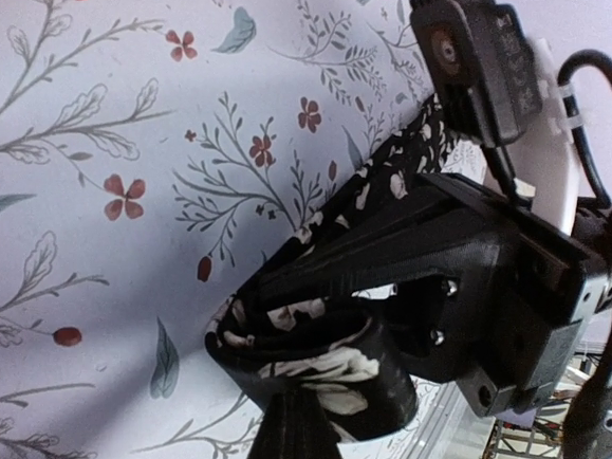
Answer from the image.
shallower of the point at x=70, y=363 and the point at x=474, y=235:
point at x=70, y=363
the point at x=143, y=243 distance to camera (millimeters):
98
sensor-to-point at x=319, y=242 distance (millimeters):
158
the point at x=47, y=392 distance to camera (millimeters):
72
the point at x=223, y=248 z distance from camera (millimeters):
121
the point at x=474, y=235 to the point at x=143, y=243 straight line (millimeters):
100
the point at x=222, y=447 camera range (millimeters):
119
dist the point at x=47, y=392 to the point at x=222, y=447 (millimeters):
72
